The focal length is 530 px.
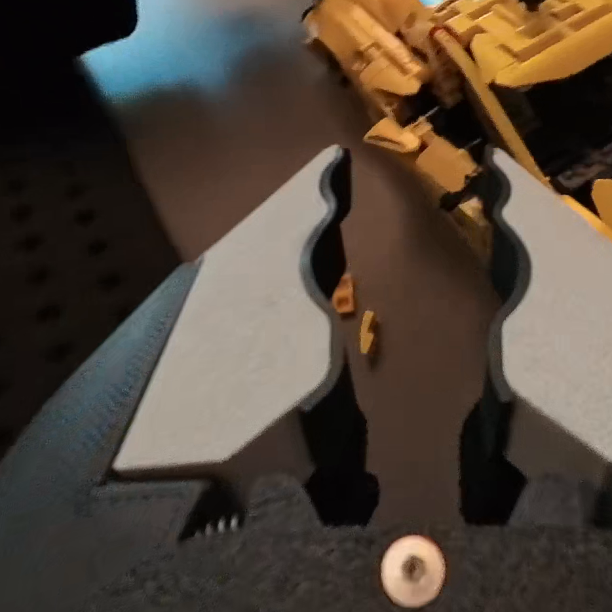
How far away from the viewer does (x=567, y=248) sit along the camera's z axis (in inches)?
3.45

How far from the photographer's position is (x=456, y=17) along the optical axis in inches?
6.95

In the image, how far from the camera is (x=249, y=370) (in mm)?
80

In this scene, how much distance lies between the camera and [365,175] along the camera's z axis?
24.5 centimetres

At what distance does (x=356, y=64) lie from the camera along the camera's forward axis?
0.22 metres

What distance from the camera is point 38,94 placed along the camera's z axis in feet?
1.09

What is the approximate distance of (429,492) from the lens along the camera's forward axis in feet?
0.58

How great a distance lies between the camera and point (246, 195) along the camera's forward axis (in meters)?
0.27

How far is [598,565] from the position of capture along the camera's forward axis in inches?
1.98
